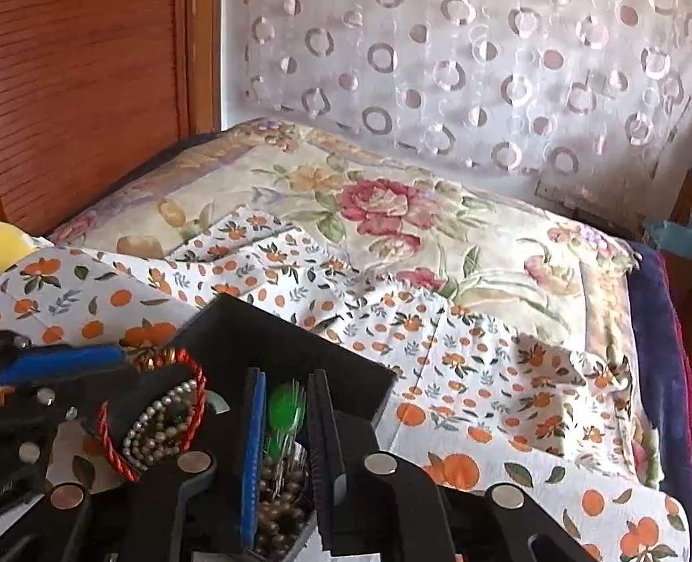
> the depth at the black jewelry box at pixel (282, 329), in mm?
Maybe 250 mm.
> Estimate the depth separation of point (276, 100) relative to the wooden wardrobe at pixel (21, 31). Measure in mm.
by 1510 mm
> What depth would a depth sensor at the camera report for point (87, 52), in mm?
Roughly 735 mm.
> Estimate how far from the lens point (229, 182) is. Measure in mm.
Around 1003 mm.
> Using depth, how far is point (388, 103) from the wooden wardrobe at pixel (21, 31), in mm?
Roughly 1632 mm in a straight line.
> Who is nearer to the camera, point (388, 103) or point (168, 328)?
That would be point (168, 328).
